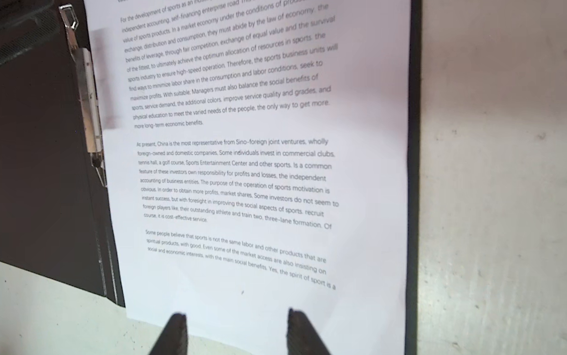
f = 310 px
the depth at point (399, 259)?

around 0.180 m

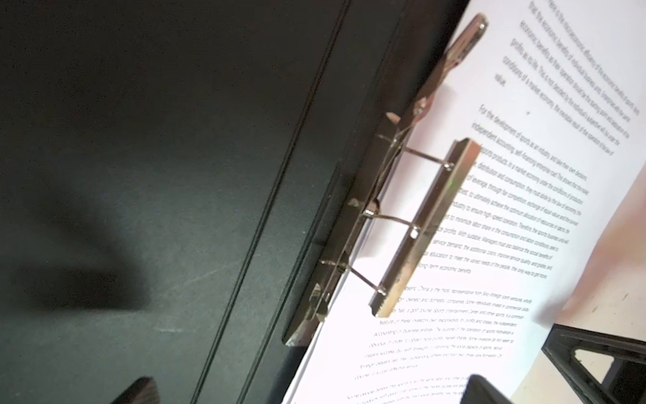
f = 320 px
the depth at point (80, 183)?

around 0.084 m

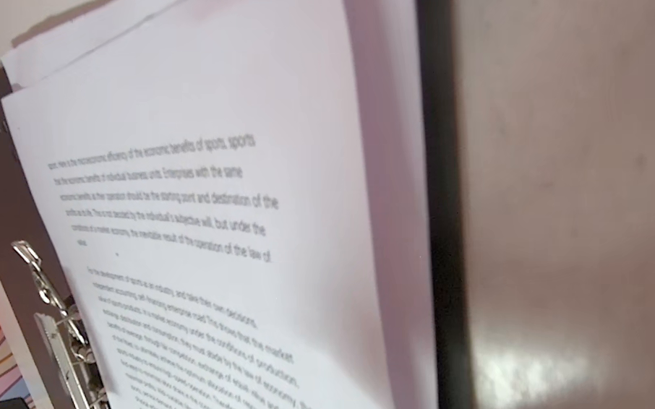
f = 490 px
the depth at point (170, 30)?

around 0.115 m

